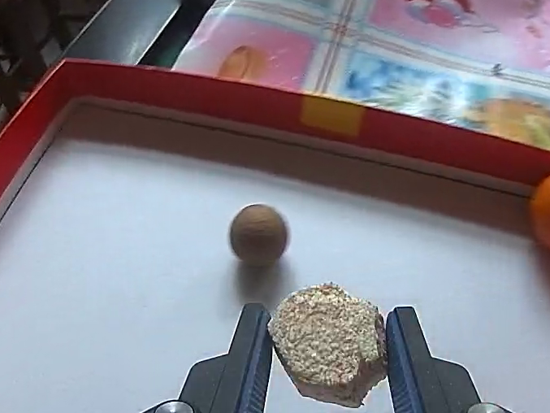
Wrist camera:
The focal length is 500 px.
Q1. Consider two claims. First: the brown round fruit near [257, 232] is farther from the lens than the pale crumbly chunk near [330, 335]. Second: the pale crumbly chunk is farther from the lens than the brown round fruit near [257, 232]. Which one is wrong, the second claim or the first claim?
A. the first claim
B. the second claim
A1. B.

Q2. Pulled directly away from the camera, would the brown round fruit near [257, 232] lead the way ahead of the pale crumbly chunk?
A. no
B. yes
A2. B.

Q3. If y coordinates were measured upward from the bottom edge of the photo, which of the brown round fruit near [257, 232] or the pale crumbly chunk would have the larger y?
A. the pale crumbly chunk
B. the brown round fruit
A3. B.

